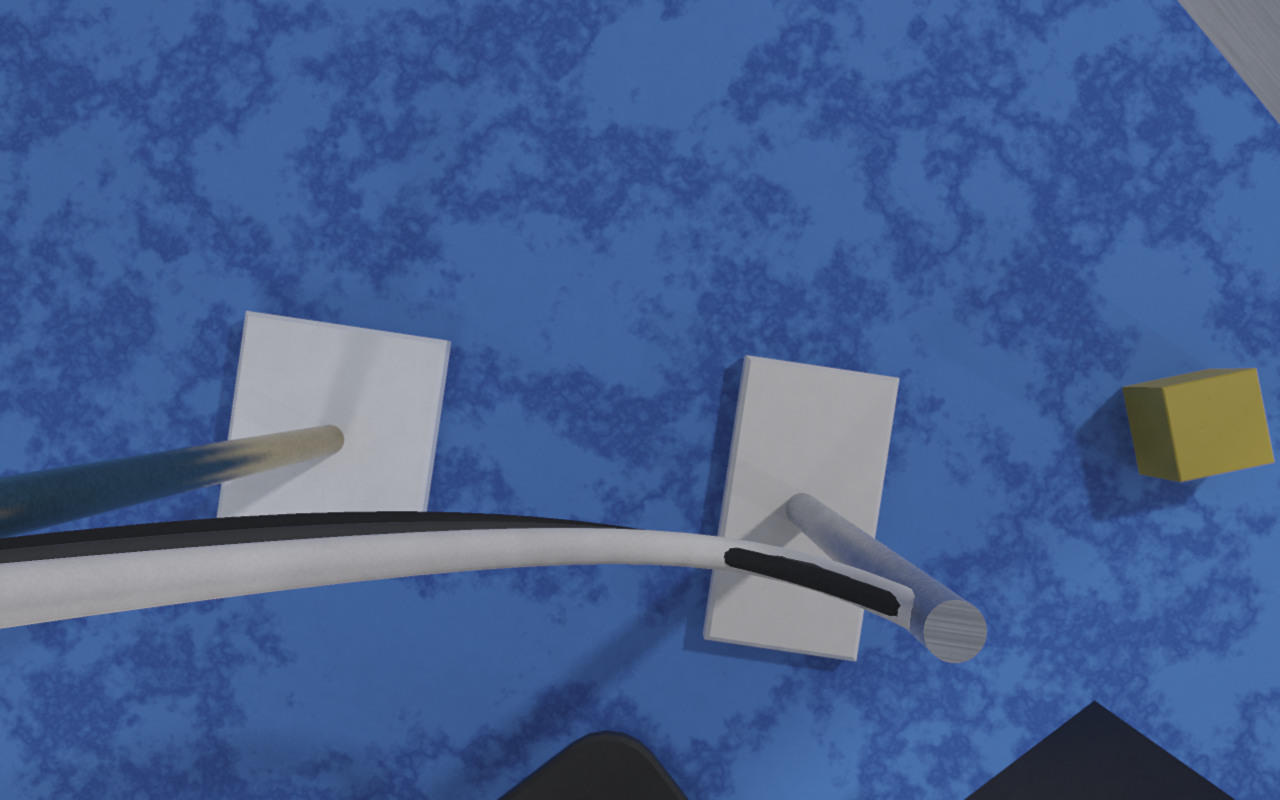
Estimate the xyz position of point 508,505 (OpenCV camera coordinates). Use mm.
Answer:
(-59, 47, 521)

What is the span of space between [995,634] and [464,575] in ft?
0.791

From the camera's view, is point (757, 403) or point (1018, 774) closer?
point (1018, 774)

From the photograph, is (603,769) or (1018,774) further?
(603,769)

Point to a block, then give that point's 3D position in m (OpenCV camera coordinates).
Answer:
[1198,424], at (0.232, 0.010, 0.481)

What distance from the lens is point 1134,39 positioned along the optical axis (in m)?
0.518

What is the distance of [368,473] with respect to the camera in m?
0.506

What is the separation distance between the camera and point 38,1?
0.516 meters

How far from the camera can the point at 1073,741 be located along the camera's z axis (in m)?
0.404

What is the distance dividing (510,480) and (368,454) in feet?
0.208

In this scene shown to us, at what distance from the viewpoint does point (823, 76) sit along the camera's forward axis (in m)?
0.518

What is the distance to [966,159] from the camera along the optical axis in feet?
1.702

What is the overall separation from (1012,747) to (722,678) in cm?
13.5

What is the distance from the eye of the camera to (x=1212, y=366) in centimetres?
52.1

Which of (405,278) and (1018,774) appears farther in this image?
(405,278)

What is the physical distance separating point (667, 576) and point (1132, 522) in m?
0.211

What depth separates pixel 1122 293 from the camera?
0.520m

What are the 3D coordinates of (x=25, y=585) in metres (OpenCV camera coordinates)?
(-0.092, 0.028, 0.174)
